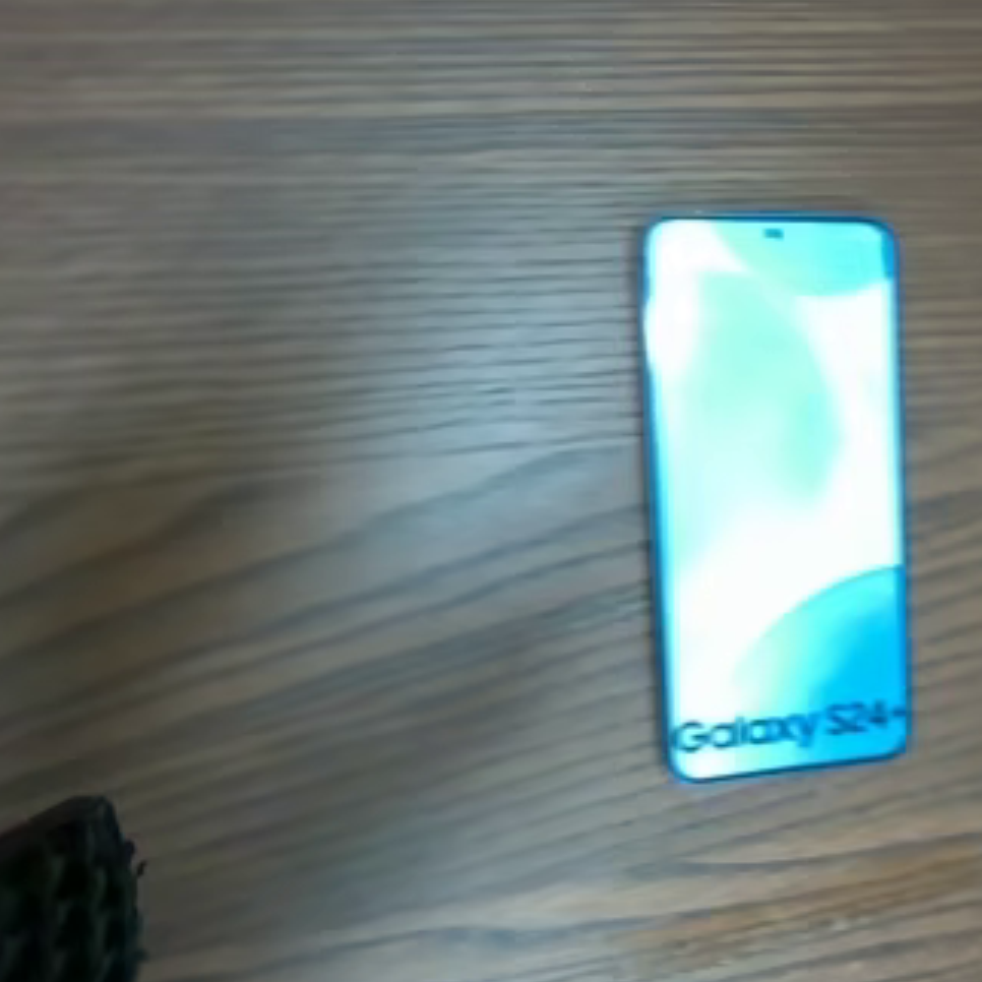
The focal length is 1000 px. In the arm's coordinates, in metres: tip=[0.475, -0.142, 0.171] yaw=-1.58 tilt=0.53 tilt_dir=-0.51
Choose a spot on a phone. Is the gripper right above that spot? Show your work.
Phone: at (766, 288)
Going straight down, the gripper lands at: (433, 629)
Offset right in the picture ≈ 0.089 m
Offset up in the picture ≈ 0.096 m
Picture right, in the arm's axes = (cos(yaw), sin(yaw)) = (cos(-1.58), sin(-1.58)) = (-0.009, -1.000)
Picture up, in the arm's axes = (-sin(yaw), cos(yaw)) = (1.000, -0.009)
Move = offset right * picture right + offset up * picture up = 0.089 * (-0.009, -1.000) + 0.096 * (1.000, -0.009) = (0.095, -0.090) m
New position = tip + move = (0.475, -0.142) + (0.095, -0.090) = (0.570, -0.232) m
Length of the move = sqrt(0.095^2 + (-0.090)^2) = 0.131 m
Lined up (within 0.02 m)? 0.131 >= 0.02, so no
